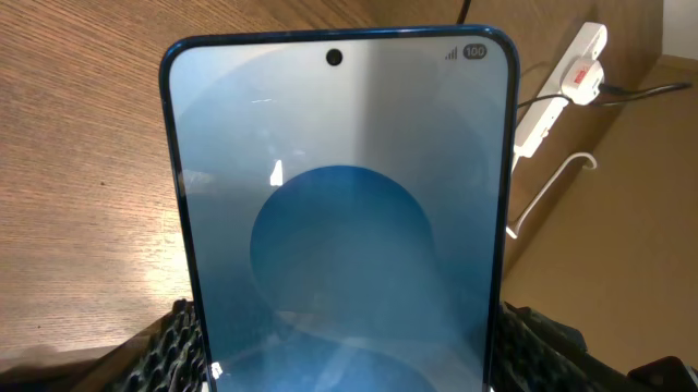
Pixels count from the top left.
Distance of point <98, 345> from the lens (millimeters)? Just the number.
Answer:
288
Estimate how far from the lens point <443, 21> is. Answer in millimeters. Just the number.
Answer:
342
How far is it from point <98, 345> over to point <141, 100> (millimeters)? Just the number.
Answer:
210
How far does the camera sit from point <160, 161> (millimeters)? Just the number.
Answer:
246
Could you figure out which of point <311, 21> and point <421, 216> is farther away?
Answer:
point <311, 21>
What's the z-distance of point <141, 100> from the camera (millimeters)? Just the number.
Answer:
220
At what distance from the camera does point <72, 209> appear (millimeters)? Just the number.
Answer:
227
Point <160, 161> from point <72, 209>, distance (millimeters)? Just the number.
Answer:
61
